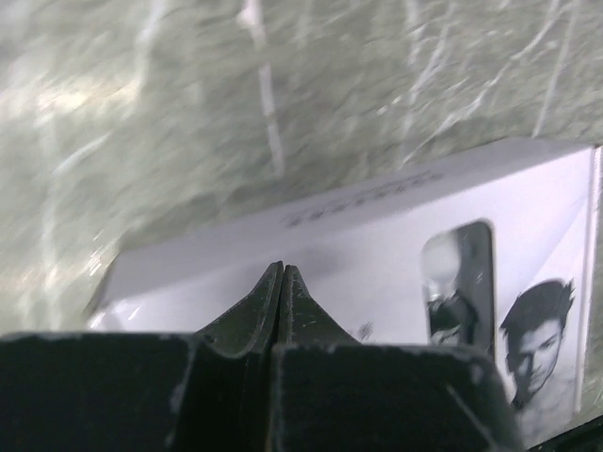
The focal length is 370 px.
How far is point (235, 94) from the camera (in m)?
0.194
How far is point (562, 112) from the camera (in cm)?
26.5
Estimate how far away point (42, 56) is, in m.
0.164
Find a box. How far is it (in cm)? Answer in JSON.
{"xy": [465, 247], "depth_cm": 19.3}
